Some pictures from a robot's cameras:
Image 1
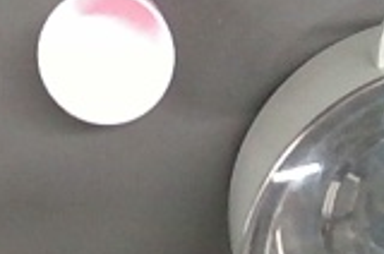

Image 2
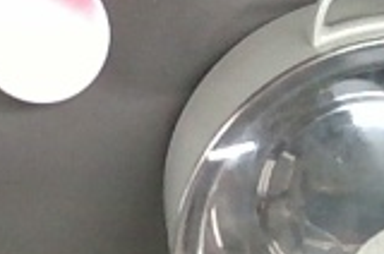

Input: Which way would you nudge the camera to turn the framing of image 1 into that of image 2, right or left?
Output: right
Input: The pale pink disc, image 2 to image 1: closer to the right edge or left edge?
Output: right edge
